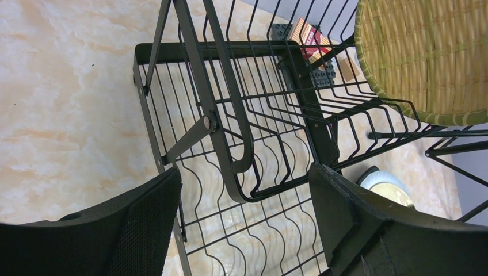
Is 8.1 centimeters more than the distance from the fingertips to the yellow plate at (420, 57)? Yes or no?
no

